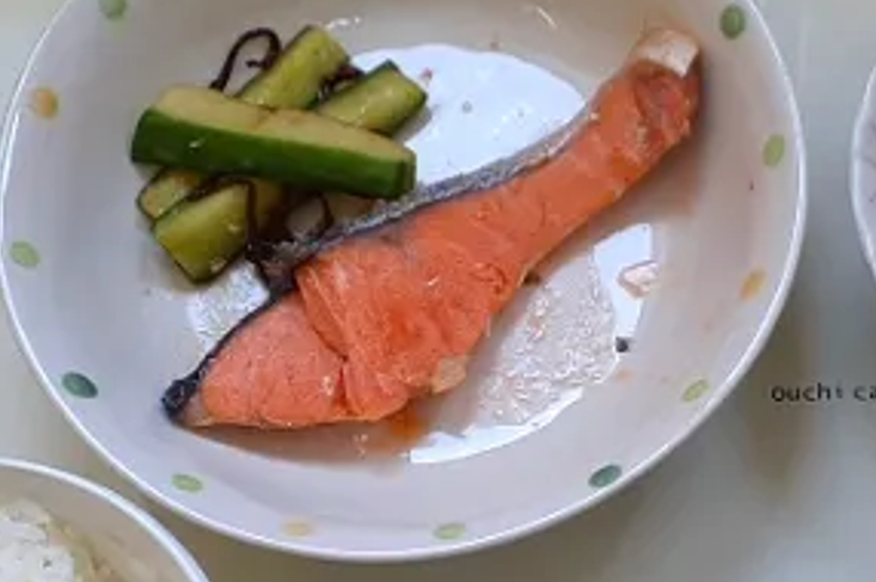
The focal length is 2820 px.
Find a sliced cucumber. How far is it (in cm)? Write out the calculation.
Location: (271, 145)
Edge pixels: (136, 124), (415, 173)
Span in pixels = sqrt((415 - 136)^2 + (173 - 124)^2) = 283 px
Real span: about 6.1 cm
Depth = focal length * real span / span in pixels = 2820 * 6.1 / 283 = 60.8 cm
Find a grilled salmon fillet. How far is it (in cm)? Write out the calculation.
Location: (439, 264)
Edge pixels: (182, 424), (696, 81)
Span in pixels = sqrt((696 - 182)^2 + (424 - 81)^2) = 618 px
Real span: about 12.9 cm
Depth = focal length * real span / span in pixels = 2820 * 12.9 / 618 = 58.9 cm
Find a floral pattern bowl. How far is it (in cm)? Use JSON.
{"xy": [497, 87], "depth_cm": 63.0}
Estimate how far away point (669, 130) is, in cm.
59.9
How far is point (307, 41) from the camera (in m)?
0.619
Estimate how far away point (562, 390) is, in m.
0.593
